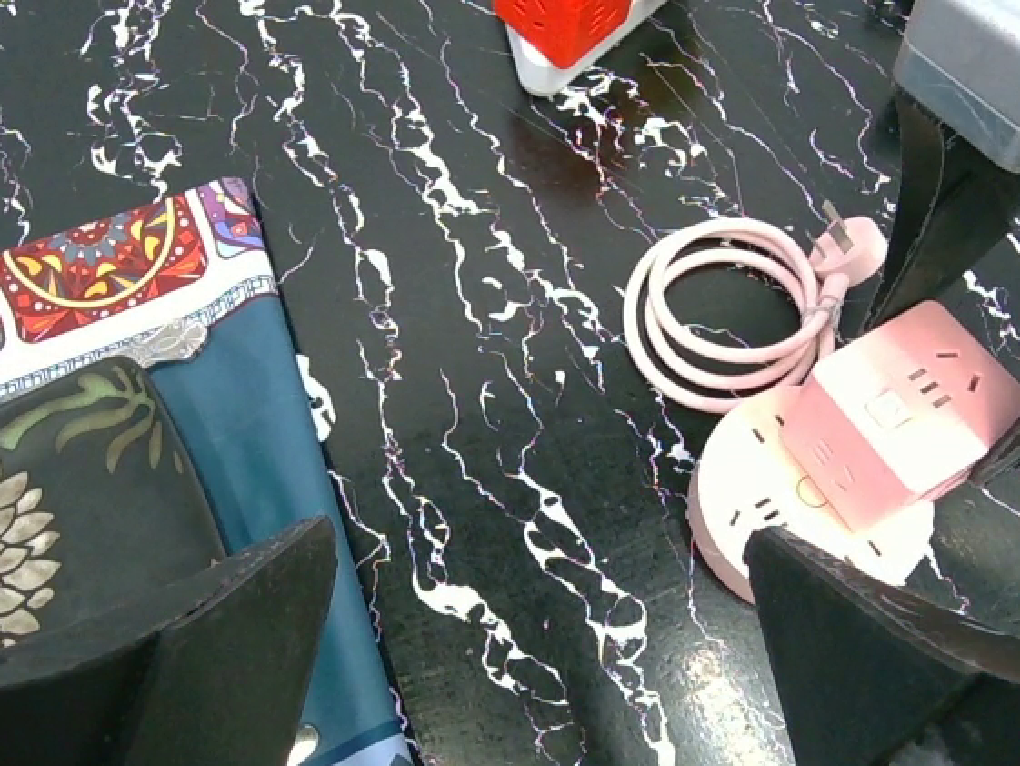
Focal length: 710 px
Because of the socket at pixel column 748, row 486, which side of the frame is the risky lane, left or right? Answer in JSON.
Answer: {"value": "right"}
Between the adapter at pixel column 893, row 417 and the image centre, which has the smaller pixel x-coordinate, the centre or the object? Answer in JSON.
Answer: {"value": "the centre"}
